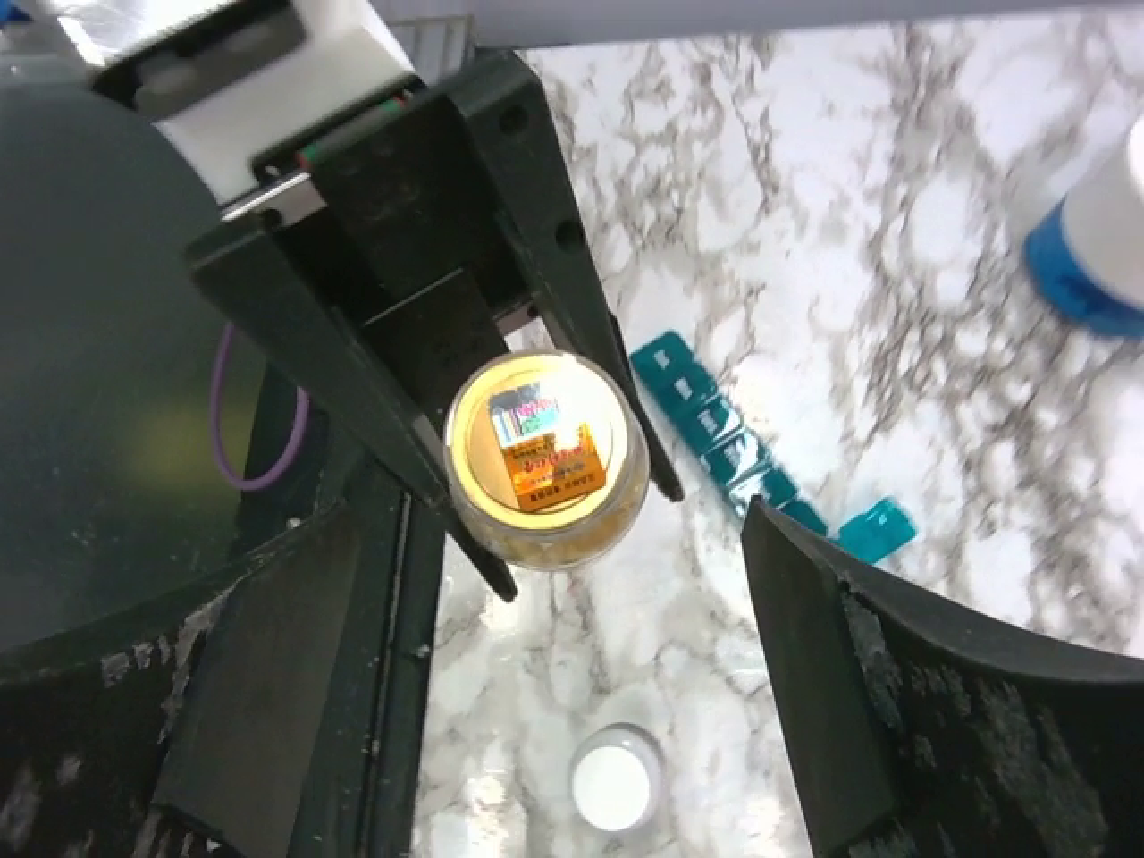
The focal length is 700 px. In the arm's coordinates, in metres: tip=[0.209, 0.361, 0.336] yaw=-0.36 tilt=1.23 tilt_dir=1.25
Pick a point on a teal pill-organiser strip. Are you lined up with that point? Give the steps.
Teal pill-organiser strip: at (733, 454)
Going straight down, the gripper lands at: (548, 525)
Gap right in the picture: about 0.075 m
Gap up in the picture: about 0.110 m
Picture right, in the arm's axes = (cos(yaw), sin(yaw)) = (cos(-0.36), sin(-0.36)) = (0.936, -0.352)
Picture up, in the arm's axes = (-sin(yaw), cos(yaw)) = (0.352, 0.936)
Move = gap right * picture right + gap up * picture up = 0.075 * (0.936, -0.352) + 0.110 * (0.352, 0.936) = (0.109, 0.077) m
New position = tip + move = (0.209, 0.361) + (0.109, 0.077) = (0.318, 0.438) m
Distance to move = sqrt(0.109^2 + 0.077^2) = 0.133 m
Lined up (within 0.02 m)? 0.133 >= 0.02, so no
